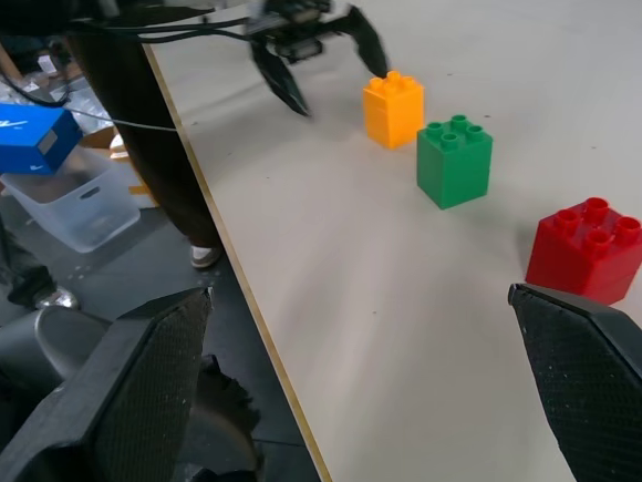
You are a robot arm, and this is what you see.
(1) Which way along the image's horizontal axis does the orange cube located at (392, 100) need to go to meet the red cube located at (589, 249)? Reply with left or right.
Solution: right
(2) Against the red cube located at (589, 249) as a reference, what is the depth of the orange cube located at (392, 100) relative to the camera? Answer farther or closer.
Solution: farther
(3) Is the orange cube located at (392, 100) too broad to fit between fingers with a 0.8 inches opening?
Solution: Yes
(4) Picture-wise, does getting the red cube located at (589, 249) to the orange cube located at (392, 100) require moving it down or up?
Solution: up
